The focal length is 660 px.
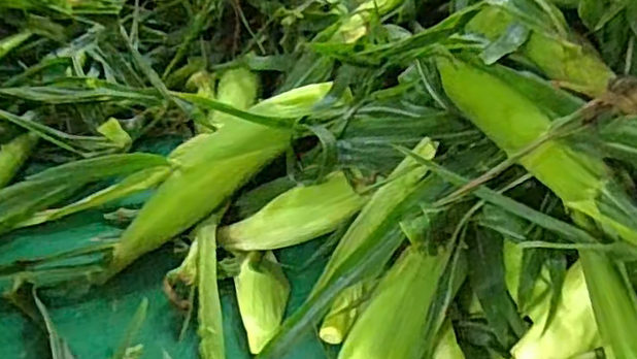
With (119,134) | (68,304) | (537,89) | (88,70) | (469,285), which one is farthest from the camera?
(88,70)

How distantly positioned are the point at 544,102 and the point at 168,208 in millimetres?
358

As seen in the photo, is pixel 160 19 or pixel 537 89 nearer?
pixel 537 89

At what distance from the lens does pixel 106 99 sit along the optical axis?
2.504ft

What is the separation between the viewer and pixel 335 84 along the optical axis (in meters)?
0.664

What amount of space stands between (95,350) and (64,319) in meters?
0.048

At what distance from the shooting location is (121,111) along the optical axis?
0.798m

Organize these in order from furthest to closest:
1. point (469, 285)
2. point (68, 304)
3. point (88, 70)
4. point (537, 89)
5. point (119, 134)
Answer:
point (88, 70) > point (119, 134) > point (68, 304) > point (469, 285) > point (537, 89)

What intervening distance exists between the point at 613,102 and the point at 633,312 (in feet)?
0.443

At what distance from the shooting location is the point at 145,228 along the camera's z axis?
636mm

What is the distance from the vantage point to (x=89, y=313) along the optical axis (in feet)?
2.017

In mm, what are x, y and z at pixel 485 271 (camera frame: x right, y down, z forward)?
(140, 77, 552)

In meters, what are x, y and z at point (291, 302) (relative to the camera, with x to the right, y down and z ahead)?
(-0.025, 0.115, 0.616)

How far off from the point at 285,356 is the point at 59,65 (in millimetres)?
470

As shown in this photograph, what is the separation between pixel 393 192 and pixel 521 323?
0.147 metres

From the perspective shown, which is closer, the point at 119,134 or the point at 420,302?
the point at 420,302

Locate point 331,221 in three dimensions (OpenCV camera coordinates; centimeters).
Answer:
(1.2, 3.9, 62.3)

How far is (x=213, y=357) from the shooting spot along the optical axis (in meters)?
0.569

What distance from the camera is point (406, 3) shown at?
26.90 inches

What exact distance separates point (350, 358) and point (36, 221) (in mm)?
375

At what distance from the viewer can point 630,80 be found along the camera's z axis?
0.419m

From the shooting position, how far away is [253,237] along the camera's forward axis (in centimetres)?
63.3

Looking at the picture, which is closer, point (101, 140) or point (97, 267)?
point (97, 267)
